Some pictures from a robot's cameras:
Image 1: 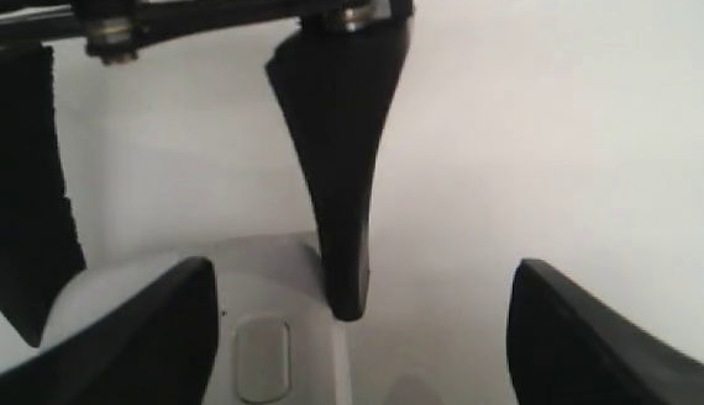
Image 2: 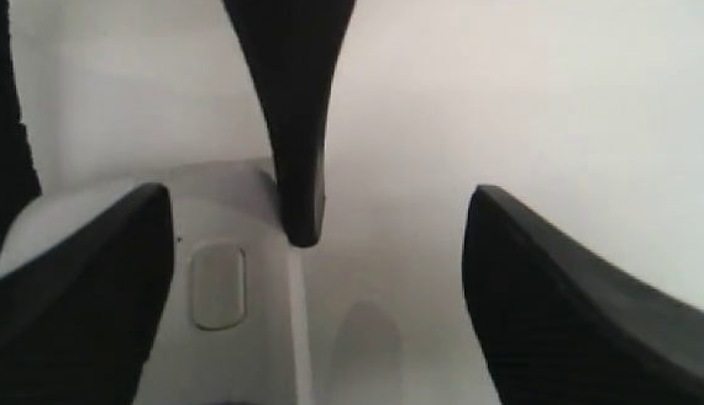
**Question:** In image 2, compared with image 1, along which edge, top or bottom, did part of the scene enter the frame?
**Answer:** bottom

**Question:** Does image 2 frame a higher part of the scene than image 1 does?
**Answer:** no

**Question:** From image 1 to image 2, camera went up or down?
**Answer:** down

